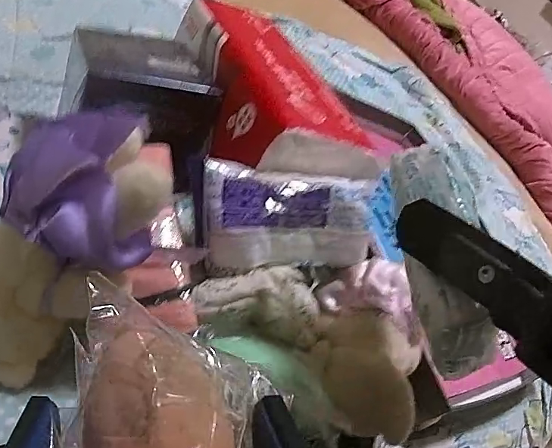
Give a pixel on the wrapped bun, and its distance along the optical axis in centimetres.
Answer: (154, 432), 9 cm
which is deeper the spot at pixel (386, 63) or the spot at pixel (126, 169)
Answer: spot at pixel (386, 63)
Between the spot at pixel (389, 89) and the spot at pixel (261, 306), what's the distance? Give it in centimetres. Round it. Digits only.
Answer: 58
